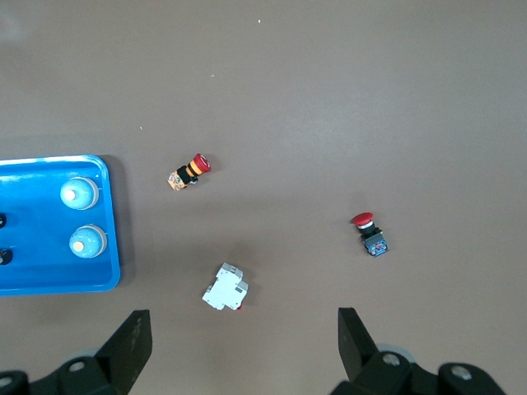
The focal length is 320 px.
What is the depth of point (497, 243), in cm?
59.7
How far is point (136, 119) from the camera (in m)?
0.598
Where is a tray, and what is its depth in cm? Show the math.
Position in the image: (41, 225)
Opposite edges: (53, 157), (60, 293)
Size in pixels = √((60 − 53)² + (293 − 157)²) = 136 px
Actual size ≈ 26.2 cm
Distance from the camera = focal length × actual size / size in pixels = 320 × 26.2 / 136 = 61.6 cm
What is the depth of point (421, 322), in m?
0.623
